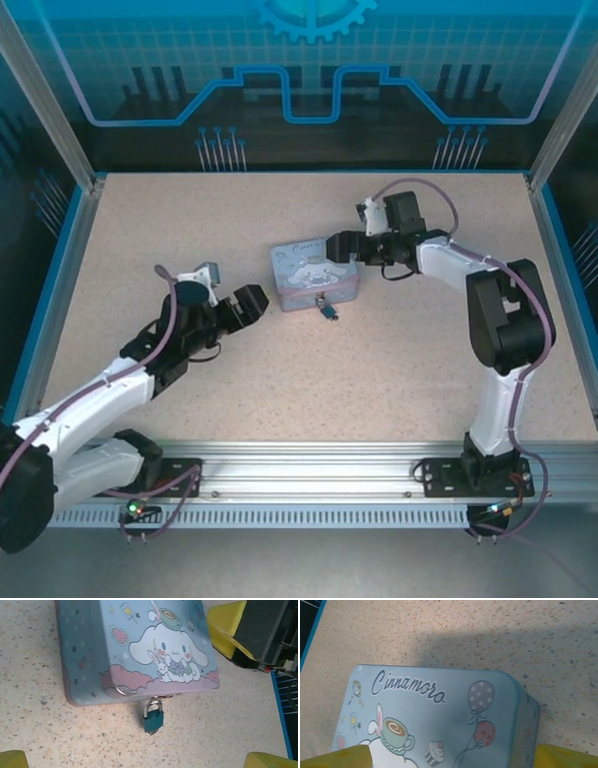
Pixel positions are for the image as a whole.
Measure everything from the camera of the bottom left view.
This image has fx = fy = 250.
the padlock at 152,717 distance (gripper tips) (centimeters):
19
